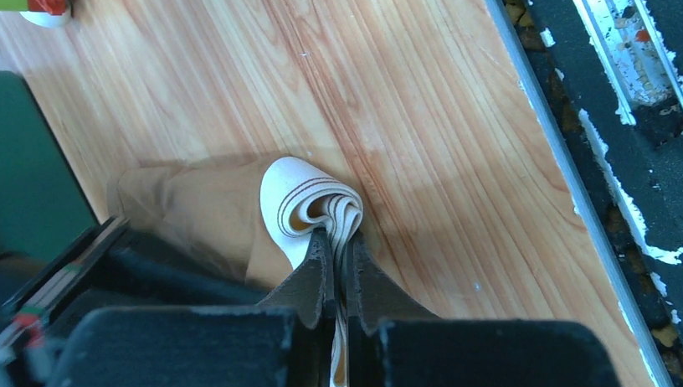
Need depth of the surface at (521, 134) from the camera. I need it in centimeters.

10.1 centimeters

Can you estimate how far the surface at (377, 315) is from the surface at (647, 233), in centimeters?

7.6 centimeters

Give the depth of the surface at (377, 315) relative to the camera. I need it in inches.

2.8 inches

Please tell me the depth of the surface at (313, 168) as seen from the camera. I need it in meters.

0.148 meters

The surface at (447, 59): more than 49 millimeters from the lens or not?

Yes

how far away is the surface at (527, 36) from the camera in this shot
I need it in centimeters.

9.4 centimeters

